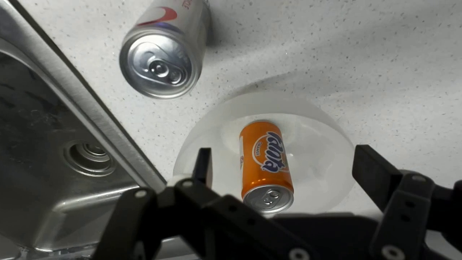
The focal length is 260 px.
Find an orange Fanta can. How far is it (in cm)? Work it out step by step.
Pixel: (265, 163)
Edges: (240, 168), (288, 166)
Apparent span = sqrt((288 - 240)^2 + (168 - 166)^2) = 48 px
True span: about 5.3 cm
Distance = focal length * true span / apparent span = 260 * 5.3 / 48 = 28.7 cm
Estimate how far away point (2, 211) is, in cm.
54.2
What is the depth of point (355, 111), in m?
0.338
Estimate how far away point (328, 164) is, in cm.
39.9
